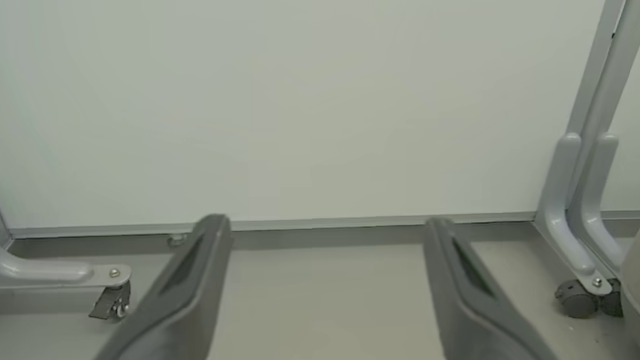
Q1. Out of the point at x=560, y=268 and the point at x=291, y=78, which one is the farther away?
A1. The point at x=560, y=268

Q2. What's the distance between the point at x=400, y=67 and the point at x=13, y=212?
A2. About 0.672 m

Q3. In this image, is the point at x=13, y=212 over 2 m away from the camera? Yes or no?
A3. No

Q4. The point at x=400, y=67 vs the point at x=557, y=178: is the first one nearer the camera? Yes or no?
A4. Yes

Q5. What's the depth to the point at x=486, y=129?
A5. About 0.808 m

Q6. Tell me how far into the scene the point at x=543, y=71 sits, measured from the camera.
A6. About 0.767 m

